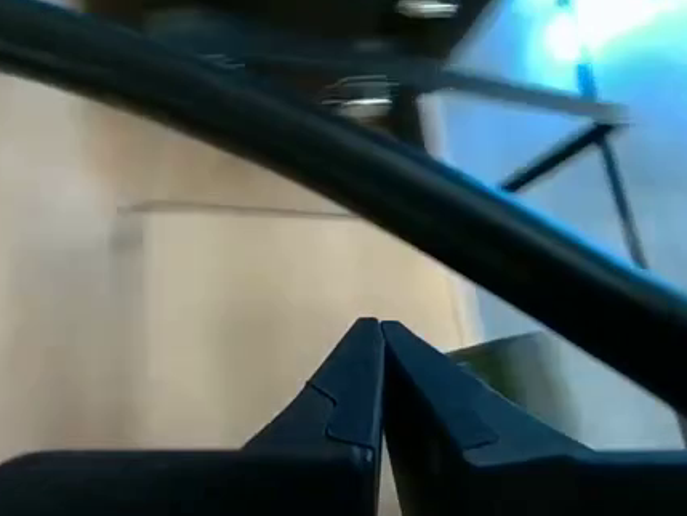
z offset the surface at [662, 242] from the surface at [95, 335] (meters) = 1.63
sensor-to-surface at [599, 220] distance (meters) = 1.85
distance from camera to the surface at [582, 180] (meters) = 1.88
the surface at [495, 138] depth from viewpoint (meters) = 1.79
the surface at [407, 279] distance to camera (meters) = 0.32
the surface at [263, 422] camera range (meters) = 0.26
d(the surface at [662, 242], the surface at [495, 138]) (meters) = 0.74
